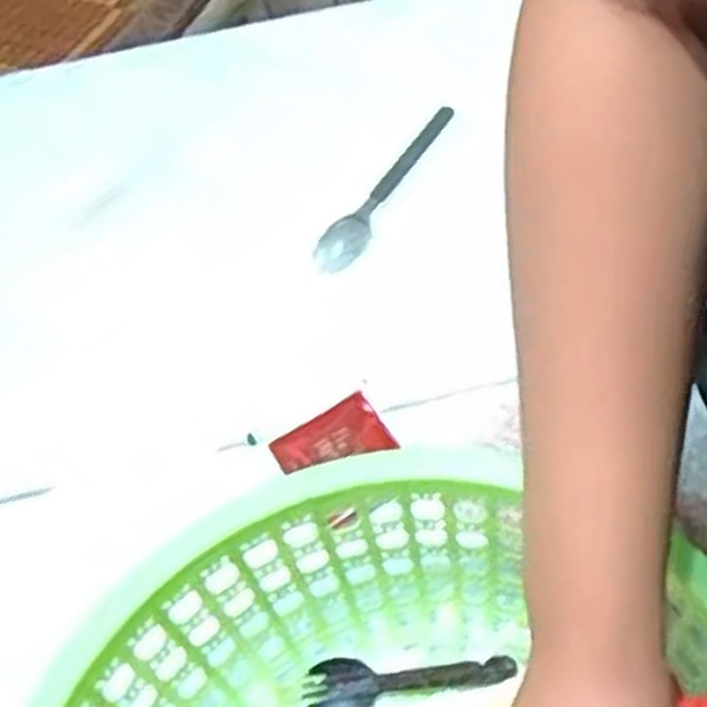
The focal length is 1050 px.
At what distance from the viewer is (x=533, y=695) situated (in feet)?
1.18

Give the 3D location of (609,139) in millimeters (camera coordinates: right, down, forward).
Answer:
(84, -70, 332)

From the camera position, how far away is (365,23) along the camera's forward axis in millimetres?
809

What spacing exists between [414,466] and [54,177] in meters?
0.42

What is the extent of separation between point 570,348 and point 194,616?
24.1 cm

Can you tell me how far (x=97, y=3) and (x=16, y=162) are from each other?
25.34 inches

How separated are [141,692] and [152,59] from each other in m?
0.51

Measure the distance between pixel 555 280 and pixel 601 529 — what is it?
84mm

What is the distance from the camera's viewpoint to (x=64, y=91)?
2.655ft

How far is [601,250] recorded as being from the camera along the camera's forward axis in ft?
1.12

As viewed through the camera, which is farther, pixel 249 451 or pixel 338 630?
pixel 249 451

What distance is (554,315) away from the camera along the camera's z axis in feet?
1.16

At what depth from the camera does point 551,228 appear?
350 millimetres

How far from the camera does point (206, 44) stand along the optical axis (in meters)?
0.83

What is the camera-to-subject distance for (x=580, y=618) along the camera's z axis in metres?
0.35

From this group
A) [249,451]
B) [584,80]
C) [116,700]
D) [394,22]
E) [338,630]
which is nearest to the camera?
[584,80]

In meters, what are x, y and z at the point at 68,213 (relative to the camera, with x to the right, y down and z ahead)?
(-0.198, -0.099, 0.757)

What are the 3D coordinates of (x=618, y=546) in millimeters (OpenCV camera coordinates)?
(88, 64, 348)

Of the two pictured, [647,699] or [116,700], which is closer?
[647,699]

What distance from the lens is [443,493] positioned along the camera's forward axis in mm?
490

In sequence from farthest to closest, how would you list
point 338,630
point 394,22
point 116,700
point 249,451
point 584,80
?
point 394,22 > point 249,451 > point 338,630 > point 116,700 > point 584,80

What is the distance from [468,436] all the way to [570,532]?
0.788 feet

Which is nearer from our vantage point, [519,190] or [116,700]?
[519,190]
